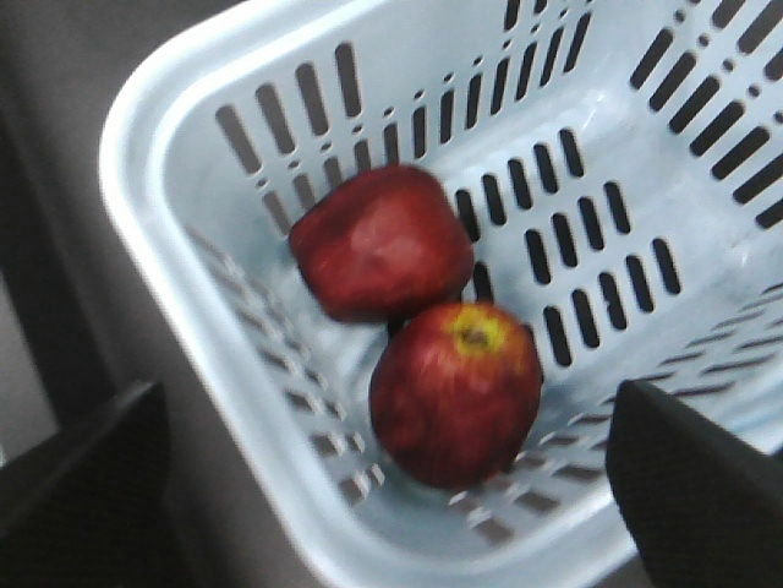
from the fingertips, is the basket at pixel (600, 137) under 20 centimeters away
No

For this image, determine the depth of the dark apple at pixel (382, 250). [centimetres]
27 centimeters from the camera.

